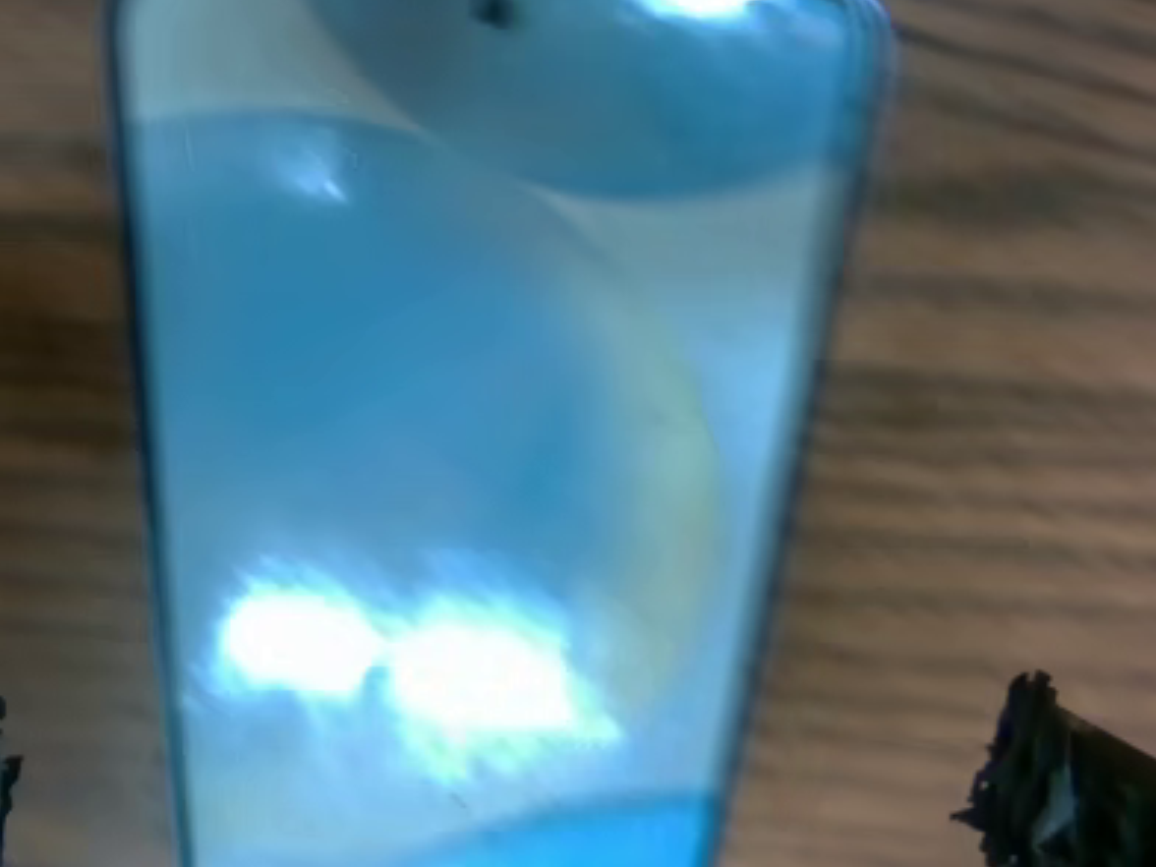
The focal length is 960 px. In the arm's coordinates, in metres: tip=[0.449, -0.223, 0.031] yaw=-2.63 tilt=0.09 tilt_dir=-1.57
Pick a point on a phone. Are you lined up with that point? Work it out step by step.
Phone: pixel (496, 157)
Going straight down, the gripper lands at: (451, 595)
Gap right in the picture ≈ 0.004 m
Gap up in the picture ≈ 0.055 m
Picture right, in the arm's axes = (cos(yaw), sin(yaw)) = (cos(-2.63), sin(-2.63)) = (-0.872, -0.490)
Picture up, in the arm's axes = (-sin(yaw), cos(yaw)) = (0.490, -0.872)
Move = gap right · picture right + gap up · picture up = 0.004 · (-0.872, -0.490) + 0.055 · (0.490, -0.872) = (0.023, -0.050) m
New position = tip + move = (0.449, -0.223) + (0.023, -0.050) = (0.472, -0.273) m
Length of the move = √(0.023² + (-0.050)²) = 0.055 m
Lined up (within 0.02 m)? 0.055 ≥ 0.02, so no
